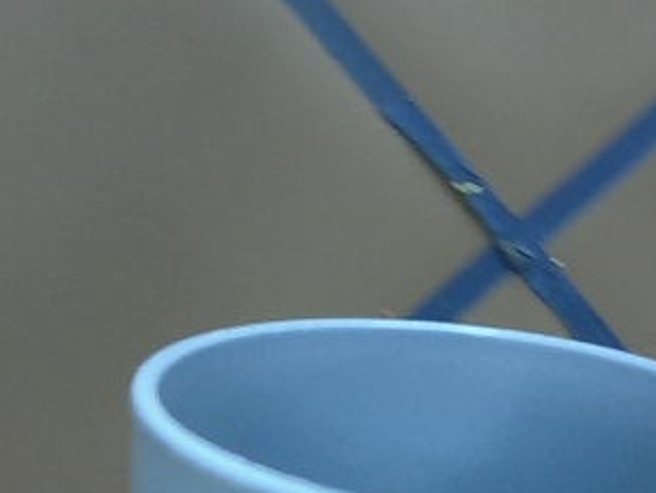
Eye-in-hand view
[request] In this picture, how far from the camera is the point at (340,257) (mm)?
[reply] Approximately 261mm.
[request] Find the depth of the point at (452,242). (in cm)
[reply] Estimated at 26.6cm.
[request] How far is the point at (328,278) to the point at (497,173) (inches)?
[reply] Best guess: 2.2in.
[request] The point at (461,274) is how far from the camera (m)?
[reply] Close to 0.265m.
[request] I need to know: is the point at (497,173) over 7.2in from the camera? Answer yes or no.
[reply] yes
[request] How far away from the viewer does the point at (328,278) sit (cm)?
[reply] 25.9cm from the camera.
